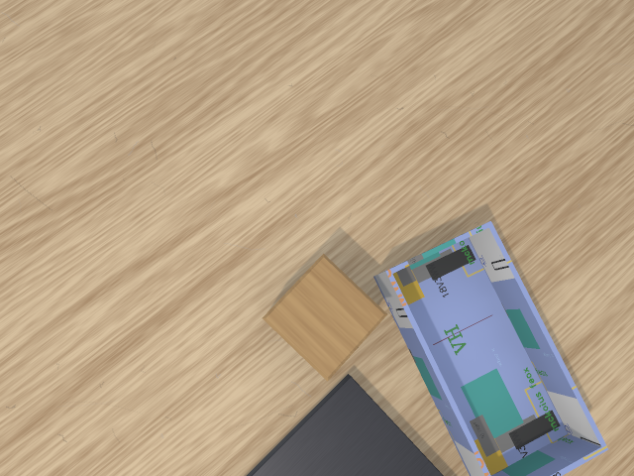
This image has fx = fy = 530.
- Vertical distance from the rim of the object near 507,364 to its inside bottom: 3.1 centimeters
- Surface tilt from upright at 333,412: 90°
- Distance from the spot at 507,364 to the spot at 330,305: 11.6 centimeters
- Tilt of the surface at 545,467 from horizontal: 90°
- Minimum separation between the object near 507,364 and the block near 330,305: 1.0 centimeters
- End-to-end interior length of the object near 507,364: 12.1 centimeters
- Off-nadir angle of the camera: 10°
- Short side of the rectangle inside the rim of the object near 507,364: 5.7 centimeters
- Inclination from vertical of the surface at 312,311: 90°
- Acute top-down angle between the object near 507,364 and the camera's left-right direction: 65°
